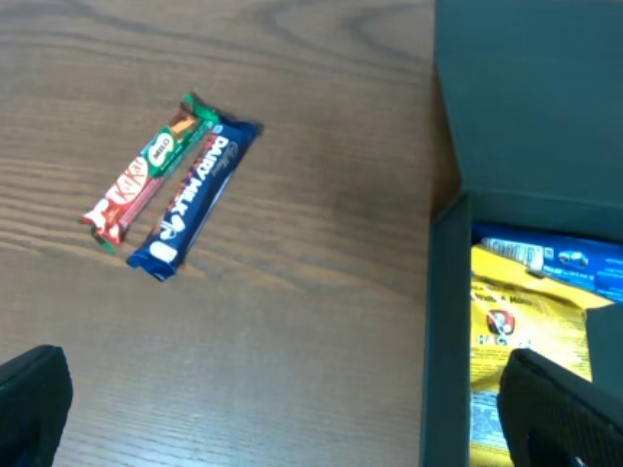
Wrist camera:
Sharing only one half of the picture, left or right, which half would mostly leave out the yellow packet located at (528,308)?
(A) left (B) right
A
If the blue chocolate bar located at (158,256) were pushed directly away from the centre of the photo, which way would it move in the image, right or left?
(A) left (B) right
A
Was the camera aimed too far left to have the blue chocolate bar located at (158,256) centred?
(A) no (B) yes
A
